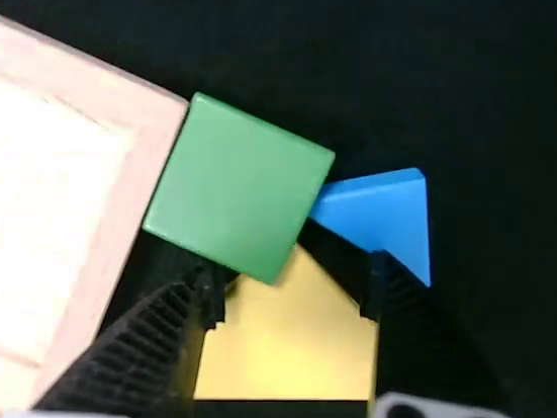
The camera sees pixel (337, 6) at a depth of 10.5 cm.
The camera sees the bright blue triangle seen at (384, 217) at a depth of 11.6 cm.
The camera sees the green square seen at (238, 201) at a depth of 10.4 cm.
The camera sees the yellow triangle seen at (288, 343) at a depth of 13.1 cm.
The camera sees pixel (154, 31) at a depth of 10.3 cm.
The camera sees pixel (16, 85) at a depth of 10.3 cm.
